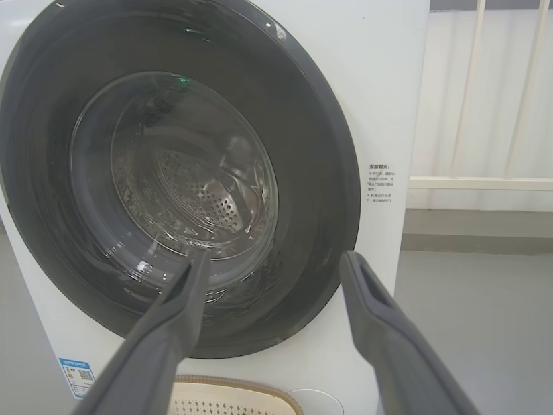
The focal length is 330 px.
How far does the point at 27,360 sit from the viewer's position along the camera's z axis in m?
0.744

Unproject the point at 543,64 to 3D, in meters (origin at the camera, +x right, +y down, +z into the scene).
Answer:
(0.856, -0.457, 1.061)

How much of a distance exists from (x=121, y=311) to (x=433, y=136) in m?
1.142

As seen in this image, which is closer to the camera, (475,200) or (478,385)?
(478,385)

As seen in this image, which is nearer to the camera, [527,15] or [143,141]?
[143,141]

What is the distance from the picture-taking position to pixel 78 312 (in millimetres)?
528

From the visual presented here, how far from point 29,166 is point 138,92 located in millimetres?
181

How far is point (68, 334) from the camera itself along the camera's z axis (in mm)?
553

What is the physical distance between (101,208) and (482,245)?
1.246 meters

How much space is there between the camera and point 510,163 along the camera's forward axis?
3.805ft

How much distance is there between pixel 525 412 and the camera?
0.607 m

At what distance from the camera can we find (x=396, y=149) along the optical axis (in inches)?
14.38

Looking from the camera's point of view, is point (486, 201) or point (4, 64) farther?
point (486, 201)

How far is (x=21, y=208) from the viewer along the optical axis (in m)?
0.437

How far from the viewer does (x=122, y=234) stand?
48.5cm

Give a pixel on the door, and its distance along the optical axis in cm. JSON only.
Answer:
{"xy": [38, 167], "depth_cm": 42.2}

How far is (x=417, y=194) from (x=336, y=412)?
1.025 metres

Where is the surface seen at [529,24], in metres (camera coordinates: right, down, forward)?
(0.785, -0.567, 1.021)

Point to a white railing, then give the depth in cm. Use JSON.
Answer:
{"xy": [547, 184], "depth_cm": 116.6}
